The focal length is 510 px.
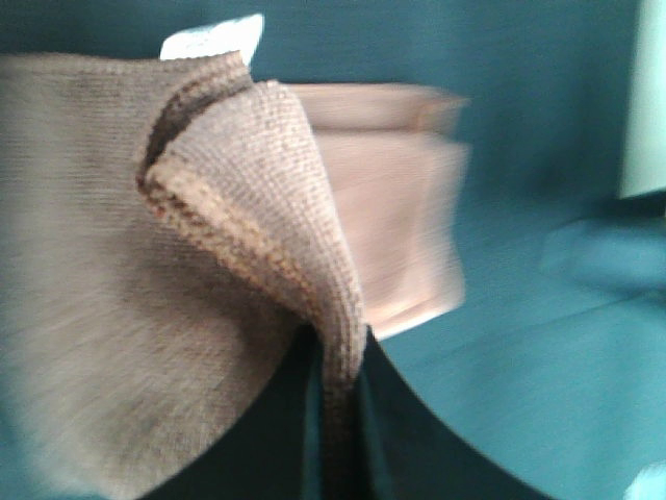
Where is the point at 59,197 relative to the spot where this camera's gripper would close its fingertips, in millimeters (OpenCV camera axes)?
(-89, -42, 50)

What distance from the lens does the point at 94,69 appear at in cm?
16.7

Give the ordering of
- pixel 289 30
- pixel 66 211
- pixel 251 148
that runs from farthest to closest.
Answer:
1. pixel 289 30
2. pixel 66 211
3. pixel 251 148

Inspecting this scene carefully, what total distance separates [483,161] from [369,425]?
281 millimetres

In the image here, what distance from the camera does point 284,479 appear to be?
0.06m

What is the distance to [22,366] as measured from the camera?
0.17 m

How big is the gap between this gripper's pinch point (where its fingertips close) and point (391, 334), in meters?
0.18

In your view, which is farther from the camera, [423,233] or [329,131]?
[423,233]

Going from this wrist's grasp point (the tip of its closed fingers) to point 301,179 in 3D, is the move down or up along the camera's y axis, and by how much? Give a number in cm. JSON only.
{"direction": "up", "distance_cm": 4.2}

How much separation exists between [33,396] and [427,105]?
232 millimetres

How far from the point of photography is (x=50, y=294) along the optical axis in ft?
0.57

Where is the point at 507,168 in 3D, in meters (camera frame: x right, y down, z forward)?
(0.120, -0.040, 0.350)

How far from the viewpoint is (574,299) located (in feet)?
1.42

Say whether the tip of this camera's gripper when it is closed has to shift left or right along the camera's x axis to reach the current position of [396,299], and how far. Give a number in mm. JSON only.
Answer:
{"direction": "right", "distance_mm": 38}

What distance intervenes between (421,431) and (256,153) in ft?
0.20

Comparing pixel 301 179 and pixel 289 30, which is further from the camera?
pixel 289 30

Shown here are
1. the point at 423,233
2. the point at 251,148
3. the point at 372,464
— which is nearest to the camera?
the point at 372,464

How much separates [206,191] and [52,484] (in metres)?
0.15

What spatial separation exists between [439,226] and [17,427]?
0.23 m

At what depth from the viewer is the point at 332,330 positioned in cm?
9.9

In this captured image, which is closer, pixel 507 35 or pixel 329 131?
pixel 329 131

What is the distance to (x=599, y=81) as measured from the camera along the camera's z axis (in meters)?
0.41

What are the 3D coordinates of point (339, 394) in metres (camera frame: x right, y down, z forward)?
(0.002, 0.031, 0.097)

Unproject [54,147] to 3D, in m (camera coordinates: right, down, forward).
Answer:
(-0.091, -0.026, 0.170)

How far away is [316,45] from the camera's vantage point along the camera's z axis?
0.797ft

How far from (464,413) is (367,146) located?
0.658 ft

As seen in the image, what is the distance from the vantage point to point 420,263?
30.5 centimetres
